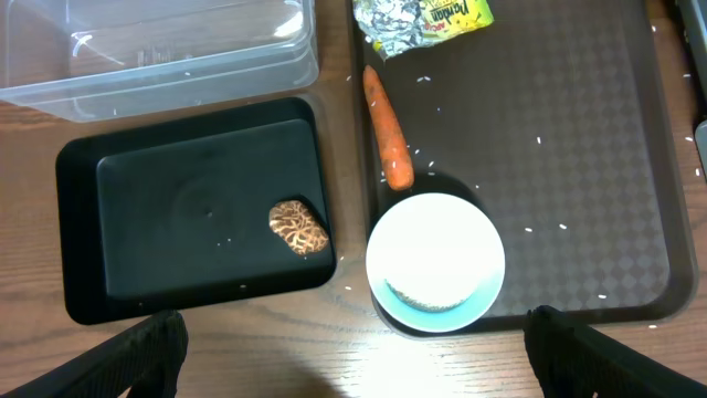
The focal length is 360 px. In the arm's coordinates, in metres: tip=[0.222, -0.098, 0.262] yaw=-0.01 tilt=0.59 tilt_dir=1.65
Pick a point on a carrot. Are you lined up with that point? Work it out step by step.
Carrot: pixel (396, 160)
Spot straight below the gripper: (369, 270)
Gap right in the image ≈ 0.024 m
Gap up in the image ≈ 0.102 m
Image right, in the arm's axes = (cos(yaw), sin(yaw)) = (cos(-0.01), sin(-0.01)) = (1.000, -0.010)
Image up, in the arm's axes = (-sin(yaw), cos(yaw)) = (0.010, 1.000)
Move = gap right × image right + gap up × image up = 0.024 × (1.000, -0.010) + 0.102 × (0.010, 1.000) = (0.025, 0.102) m
Goal = tip + move = (0.222, -0.098) + (0.025, 0.102) = (0.247, 0.004) m
Length of the move = √(0.025² + 0.102²) = 0.105 m
Lined up (within 0.02 m)? 0.105 ≥ 0.02, so no
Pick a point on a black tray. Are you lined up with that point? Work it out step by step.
Black tray: pixel (170, 187)
Spot straight below the gripper: (369, 270)
Gap right in the image ≈ -0.218 m
Gap up in the image ≈ 0.082 m
Image right, in the arm's axes = (cos(yaw), sin(yaw)) = (cos(-0.01), sin(-0.01)) = (1.000, -0.010)
Image up, in the arm's axes = (-sin(yaw), cos(yaw)) = (0.010, 1.000)
Move = gap right × image right + gap up × image up = -0.218 × (1.000, -0.010) + 0.082 × (0.010, 1.000) = (-0.217, 0.084) m
Goal = tip + move = (0.222, -0.098) + (-0.217, 0.084) = (0.005, -0.014) m
Length of the move = √((-0.217)² + 0.084²) = 0.233 m
Lined up (within 0.02 m)? 0.233 ≥ 0.02, so no
